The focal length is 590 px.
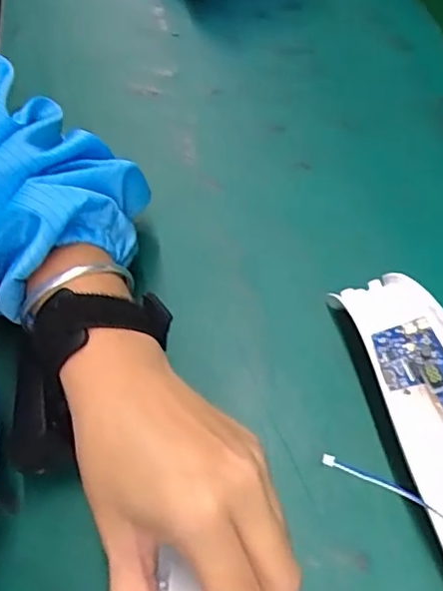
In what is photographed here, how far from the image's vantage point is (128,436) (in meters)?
0.241

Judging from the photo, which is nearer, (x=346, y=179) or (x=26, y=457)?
(x=26, y=457)

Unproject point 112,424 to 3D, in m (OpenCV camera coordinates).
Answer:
(-0.044, 0.052, 0.246)

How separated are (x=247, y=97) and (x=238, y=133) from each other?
4.0cm

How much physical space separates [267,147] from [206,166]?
0.049m

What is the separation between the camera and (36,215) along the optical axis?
0.287 meters

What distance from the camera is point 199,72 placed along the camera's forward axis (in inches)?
18.86

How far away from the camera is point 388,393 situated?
0.938 feet

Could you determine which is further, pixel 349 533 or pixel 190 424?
pixel 349 533

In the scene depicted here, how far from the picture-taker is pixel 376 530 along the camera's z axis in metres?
0.295

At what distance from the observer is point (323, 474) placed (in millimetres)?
308

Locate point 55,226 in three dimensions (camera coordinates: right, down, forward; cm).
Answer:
(-8.1, -3.4, 29.0)

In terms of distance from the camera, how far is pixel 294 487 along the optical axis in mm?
308

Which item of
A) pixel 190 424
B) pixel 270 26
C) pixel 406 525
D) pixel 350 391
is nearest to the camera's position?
pixel 190 424

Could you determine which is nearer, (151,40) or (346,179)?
(346,179)

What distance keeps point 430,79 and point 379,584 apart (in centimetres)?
36.6

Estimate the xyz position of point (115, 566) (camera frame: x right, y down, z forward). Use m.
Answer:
(-0.041, 0.105, 0.240)

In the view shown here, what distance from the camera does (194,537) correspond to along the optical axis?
21.9cm

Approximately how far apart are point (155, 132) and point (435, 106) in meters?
0.220

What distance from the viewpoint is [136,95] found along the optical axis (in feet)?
1.546

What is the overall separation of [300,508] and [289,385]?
66 mm

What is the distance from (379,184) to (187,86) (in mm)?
181

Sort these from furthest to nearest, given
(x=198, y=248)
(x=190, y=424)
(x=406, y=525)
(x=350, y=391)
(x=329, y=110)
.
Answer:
(x=329, y=110) > (x=198, y=248) > (x=350, y=391) > (x=406, y=525) > (x=190, y=424)
